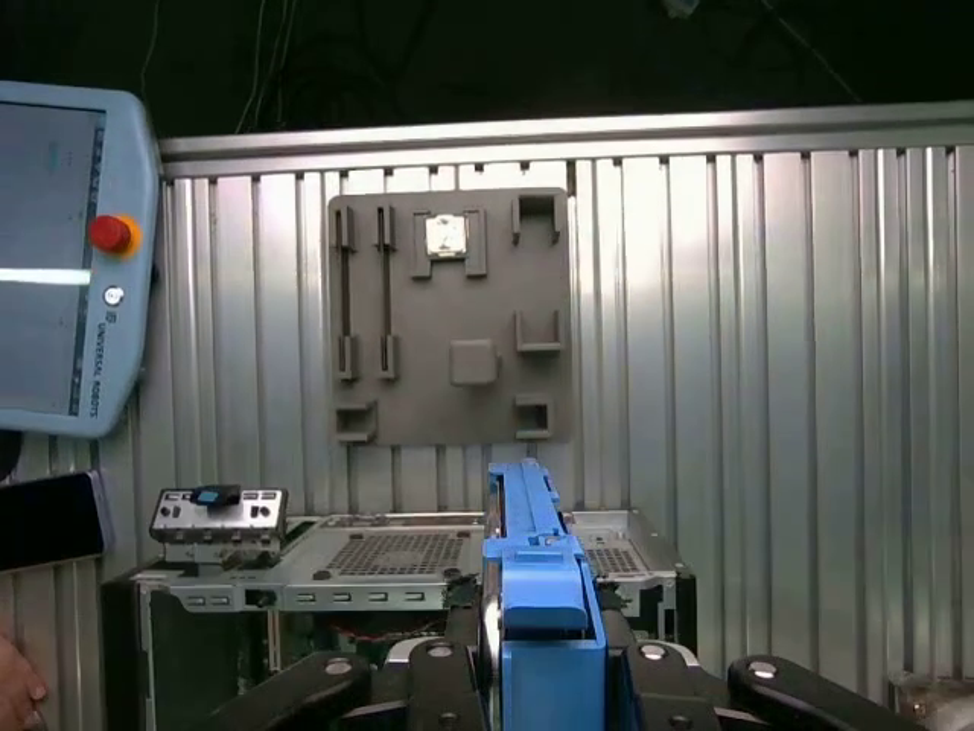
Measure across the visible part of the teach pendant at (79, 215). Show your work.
Real size ≈ 29.2 cm
Edges: (79, 89), (79, 436)
Size in the image = 436 - 89 = 347 px
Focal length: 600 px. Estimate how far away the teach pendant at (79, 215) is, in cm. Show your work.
Depth = focal length × real size / size in the image = 600 × 29.2 / 347 = 50.5 cm
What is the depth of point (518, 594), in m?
0.124
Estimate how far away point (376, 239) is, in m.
0.498
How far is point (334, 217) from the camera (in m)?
0.499
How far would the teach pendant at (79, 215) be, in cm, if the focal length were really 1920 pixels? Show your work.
Depth = focal length × real size / size in the image = 1920 × 29.2 / 347 = 161.6 cm
